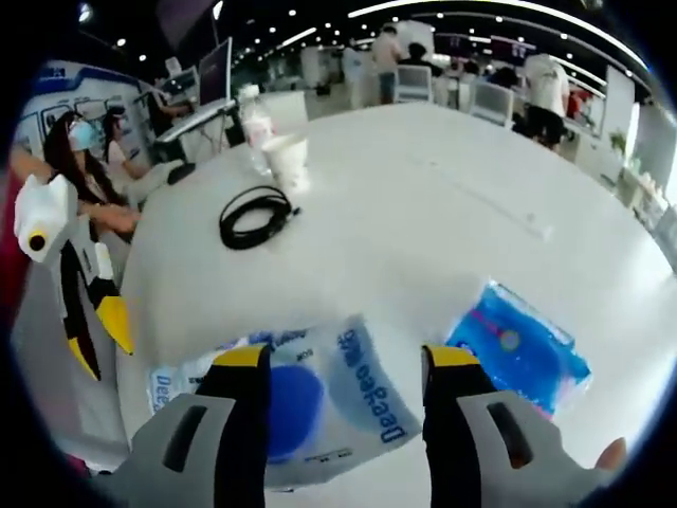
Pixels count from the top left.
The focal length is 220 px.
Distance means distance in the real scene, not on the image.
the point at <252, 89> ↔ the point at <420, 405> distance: 0.473 metres
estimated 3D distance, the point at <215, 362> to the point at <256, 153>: 0.382 metres
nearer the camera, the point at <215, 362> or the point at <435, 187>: The point at <215, 362>
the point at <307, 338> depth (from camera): 0.164 metres
